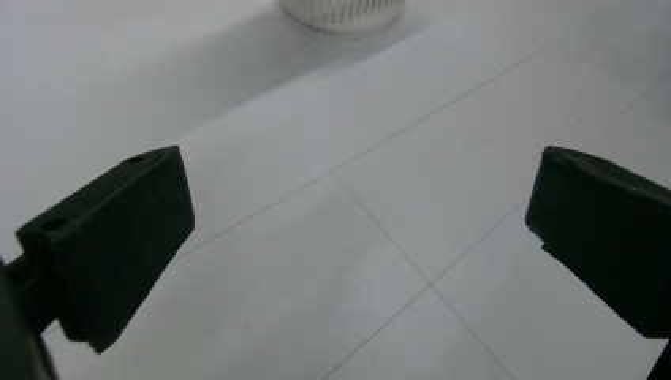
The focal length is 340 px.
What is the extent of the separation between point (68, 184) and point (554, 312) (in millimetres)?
292

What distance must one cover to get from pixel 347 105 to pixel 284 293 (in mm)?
149

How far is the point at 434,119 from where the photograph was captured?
0.27 m

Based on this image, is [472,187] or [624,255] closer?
[624,255]

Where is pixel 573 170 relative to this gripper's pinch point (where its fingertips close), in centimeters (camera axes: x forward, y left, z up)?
(-3.2, -4.8, 0.0)

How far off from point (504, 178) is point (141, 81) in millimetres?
270

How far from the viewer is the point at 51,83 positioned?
9.12 inches

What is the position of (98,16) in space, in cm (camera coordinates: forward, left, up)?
(27.4, 19.0, 14.0)

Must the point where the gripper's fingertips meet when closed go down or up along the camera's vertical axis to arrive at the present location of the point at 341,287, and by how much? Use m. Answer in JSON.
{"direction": "down", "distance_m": 0.058}

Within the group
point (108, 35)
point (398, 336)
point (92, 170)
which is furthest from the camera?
point (108, 35)

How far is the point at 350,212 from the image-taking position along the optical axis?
0.705ft

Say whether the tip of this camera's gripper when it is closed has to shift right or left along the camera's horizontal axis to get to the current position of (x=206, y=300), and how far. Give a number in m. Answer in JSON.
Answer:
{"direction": "left", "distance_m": 0.071}

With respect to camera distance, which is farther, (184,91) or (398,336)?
(184,91)

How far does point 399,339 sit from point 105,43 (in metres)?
0.29

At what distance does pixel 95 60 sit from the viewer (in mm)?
249

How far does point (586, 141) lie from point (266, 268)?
0.27m

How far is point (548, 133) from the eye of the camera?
0.912 ft

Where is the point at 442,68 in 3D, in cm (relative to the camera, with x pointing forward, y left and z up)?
(30.2, -9.4, 10.7)

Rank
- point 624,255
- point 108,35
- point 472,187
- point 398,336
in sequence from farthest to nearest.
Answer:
point 108,35, point 472,187, point 398,336, point 624,255

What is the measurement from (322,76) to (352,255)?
0.494 ft

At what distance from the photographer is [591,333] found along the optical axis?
197 millimetres

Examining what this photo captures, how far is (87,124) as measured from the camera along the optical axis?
0.22 metres

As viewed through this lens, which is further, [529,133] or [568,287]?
[529,133]

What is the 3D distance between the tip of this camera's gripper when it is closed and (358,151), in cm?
13.6

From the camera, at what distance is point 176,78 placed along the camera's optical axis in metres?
0.25

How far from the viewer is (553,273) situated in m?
0.21

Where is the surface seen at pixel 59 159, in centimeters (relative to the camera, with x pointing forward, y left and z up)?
(20.4, 16.5, 1.9)
